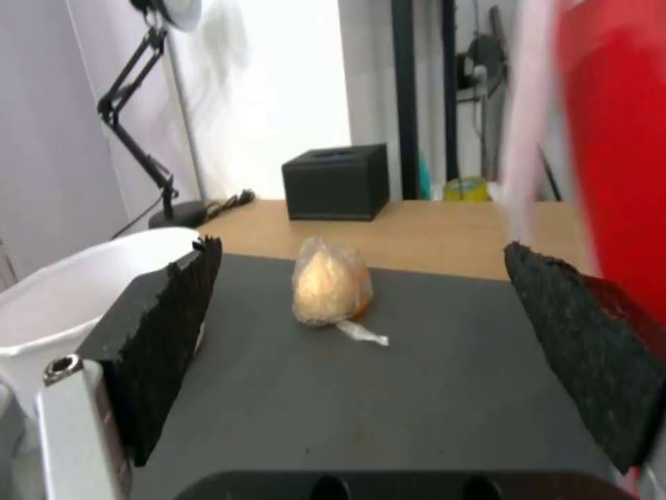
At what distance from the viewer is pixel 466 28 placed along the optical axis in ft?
6.723

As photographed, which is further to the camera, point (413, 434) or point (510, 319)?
point (510, 319)

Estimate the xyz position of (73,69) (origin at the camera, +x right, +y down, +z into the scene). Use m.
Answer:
(-0.845, -0.442, 1.091)

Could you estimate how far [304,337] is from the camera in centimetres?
41.0

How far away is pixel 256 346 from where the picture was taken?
413 mm

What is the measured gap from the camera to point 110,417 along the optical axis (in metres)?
0.071

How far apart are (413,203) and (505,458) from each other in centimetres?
51.5

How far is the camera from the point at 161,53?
30.55 inches

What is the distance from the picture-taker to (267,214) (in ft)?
2.755

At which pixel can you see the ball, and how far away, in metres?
(331, 288), 0.402 metres

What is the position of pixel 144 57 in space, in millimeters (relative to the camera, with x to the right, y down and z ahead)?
(-555, -424, 984)

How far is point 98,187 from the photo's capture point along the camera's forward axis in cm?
115.5

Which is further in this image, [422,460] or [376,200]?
[376,200]

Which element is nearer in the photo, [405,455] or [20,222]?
[405,455]

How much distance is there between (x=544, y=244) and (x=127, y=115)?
119.4cm

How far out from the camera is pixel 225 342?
43.2 centimetres

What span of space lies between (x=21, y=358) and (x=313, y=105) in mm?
649

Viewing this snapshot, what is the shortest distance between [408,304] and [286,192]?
1.352 ft
